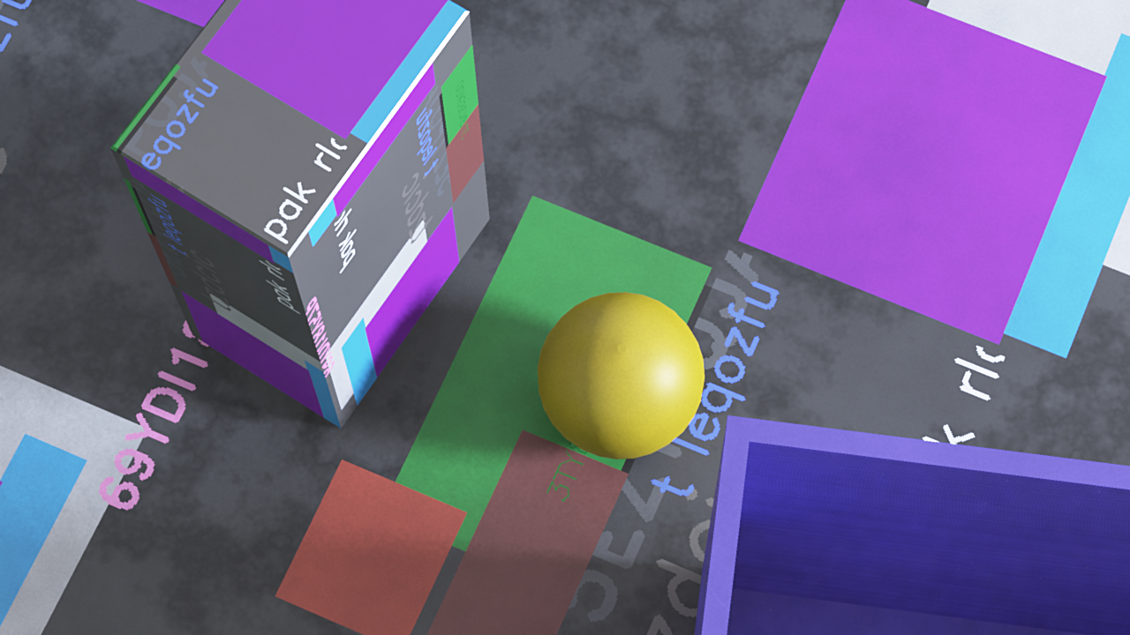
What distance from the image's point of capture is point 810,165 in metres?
0.919

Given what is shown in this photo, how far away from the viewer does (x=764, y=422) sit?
27.84 inches

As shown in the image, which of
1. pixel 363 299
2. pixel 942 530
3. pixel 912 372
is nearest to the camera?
pixel 942 530

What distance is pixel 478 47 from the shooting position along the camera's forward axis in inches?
36.86

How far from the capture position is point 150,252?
0.909 m

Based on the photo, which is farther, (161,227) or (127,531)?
(127,531)

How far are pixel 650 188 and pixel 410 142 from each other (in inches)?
6.30

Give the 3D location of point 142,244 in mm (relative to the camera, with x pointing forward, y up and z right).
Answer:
(911, 26, -152)

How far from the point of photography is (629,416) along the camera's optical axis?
0.837 m

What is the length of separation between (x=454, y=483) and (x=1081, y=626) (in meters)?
0.218

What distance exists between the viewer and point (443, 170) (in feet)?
2.708

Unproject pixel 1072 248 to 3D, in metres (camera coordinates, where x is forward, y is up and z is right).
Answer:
(0.907, 0.025, 0.181)

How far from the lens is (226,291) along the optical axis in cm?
81.2

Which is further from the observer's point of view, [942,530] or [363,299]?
[363,299]

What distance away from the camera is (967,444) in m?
0.882

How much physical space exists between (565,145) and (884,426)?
0.155 meters

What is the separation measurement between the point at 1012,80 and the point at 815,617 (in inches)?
8.53
